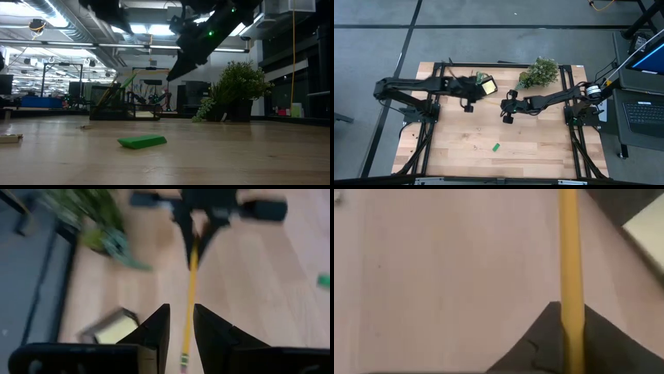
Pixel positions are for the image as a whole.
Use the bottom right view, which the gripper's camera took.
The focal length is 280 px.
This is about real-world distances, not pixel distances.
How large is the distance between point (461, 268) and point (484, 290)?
2.4 cm

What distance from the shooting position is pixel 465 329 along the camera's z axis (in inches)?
7.92

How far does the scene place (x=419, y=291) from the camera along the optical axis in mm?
207

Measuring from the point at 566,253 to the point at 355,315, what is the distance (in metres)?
0.156

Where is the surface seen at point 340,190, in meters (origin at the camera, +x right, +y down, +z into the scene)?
(-0.117, -0.069, 0.228)

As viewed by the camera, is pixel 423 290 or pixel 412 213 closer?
pixel 423 290

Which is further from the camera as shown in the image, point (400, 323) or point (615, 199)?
point (615, 199)

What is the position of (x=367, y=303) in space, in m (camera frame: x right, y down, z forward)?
(-0.085, 0.014, 0.200)

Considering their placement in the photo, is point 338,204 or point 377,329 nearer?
point 377,329

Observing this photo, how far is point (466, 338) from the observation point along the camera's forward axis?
7.85 inches

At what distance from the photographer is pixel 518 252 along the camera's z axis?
22.7 centimetres

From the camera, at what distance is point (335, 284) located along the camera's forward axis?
7.98 inches

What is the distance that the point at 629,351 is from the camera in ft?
0.210

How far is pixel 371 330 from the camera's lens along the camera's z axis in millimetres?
195

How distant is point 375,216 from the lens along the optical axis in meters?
0.224

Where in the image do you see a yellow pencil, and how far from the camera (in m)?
(565, 219), 0.101 m

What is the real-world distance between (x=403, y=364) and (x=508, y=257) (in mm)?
103

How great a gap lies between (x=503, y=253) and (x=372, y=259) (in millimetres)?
93
